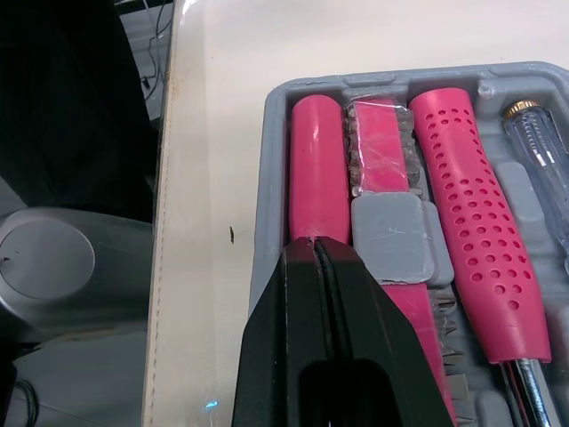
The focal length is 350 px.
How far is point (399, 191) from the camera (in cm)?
11.8
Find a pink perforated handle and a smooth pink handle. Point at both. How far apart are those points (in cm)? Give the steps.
Pink perforated handle: at (494, 276), depth: about 9.9 cm
Smooth pink handle: at (318, 200), depth: about 11.6 cm
Gap across the image: about 5.4 cm
Depth gap = 11.6 - 9.9 = 1.7 cm
Total distance = sqrt(gap across the image^2 + depth gap^2) = sqrt(5.4^2 + 1.7^2) = 5.7 cm
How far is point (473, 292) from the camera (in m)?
0.100
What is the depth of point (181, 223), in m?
0.145
